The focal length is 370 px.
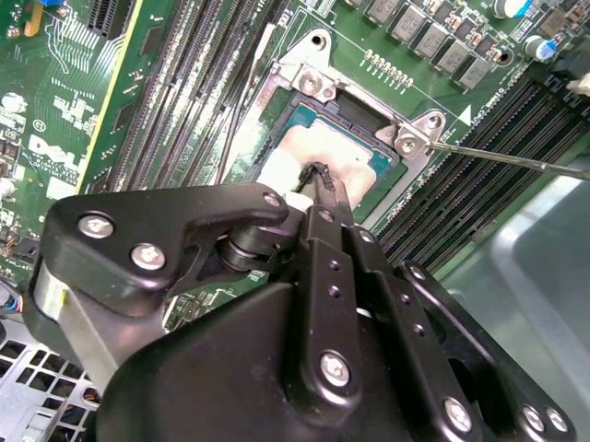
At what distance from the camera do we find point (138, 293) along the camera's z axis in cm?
6.8

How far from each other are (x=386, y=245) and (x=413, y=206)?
0.080 feet

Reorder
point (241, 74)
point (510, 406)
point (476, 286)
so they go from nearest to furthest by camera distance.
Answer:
point (510, 406)
point (241, 74)
point (476, 286)

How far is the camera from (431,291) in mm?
117

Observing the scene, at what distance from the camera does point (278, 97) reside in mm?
143

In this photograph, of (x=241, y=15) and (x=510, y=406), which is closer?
(x=510, y=406)

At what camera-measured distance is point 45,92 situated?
0.475 feet

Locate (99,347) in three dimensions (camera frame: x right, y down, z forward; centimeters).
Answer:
(-3.5, 2.3, 6.5)

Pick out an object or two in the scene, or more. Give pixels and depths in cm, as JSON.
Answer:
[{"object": "open socket", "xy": [313, 85], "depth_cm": 13.8}, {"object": "cpu", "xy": [324, 147], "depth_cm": 14.8}]

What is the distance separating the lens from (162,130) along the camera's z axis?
149mm

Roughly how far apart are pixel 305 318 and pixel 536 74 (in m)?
0.13

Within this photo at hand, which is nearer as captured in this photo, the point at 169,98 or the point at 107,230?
the point at 107,230

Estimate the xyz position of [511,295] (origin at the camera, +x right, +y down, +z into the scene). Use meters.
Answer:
(0.094, 0.033, 0.156)

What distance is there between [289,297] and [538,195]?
14.1cm

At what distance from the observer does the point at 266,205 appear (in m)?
0.11

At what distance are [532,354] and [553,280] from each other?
1.21 inches

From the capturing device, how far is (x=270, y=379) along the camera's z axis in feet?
0.21

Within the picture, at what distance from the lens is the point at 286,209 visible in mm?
117
